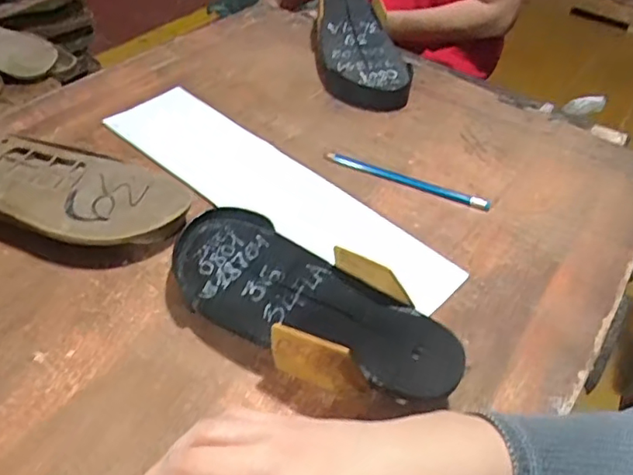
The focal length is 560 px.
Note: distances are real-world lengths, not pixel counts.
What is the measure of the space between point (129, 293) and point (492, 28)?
864 mm

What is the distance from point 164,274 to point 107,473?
0.530 ft

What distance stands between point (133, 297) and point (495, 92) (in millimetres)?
524

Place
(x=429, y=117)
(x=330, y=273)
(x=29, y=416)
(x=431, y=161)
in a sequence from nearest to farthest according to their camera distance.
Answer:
(x=29, y=416) < (x=330, y=273) < (x=431, y=161) < (x=429, y=117)

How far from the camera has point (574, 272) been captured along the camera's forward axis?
0.51m

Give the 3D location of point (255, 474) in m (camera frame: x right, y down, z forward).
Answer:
(-0.026, 0.100, 0.239)

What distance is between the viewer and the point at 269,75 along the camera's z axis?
693 millimetres

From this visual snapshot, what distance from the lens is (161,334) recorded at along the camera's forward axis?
42.6cm

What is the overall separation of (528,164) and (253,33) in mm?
407

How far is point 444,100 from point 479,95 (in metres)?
0.04

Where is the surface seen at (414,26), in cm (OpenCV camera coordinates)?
(17.4, -37.4, 99.7)

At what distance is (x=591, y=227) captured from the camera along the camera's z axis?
0.56 metres

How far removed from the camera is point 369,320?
1.313 feet

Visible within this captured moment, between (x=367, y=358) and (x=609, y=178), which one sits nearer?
(x=367, y=358)

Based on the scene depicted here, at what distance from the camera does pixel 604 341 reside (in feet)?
1.47

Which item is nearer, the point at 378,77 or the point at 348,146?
the point at 348,146

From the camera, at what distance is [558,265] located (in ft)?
1.68

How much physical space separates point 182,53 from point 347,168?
1.007 feet

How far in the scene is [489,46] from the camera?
3.608ft

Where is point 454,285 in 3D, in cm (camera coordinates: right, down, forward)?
(12.2, 4.2, 49.3)

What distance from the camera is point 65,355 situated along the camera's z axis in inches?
16.00

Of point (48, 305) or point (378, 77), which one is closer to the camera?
point (48, 305)

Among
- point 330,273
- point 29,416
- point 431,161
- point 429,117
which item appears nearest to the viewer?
point 29,416
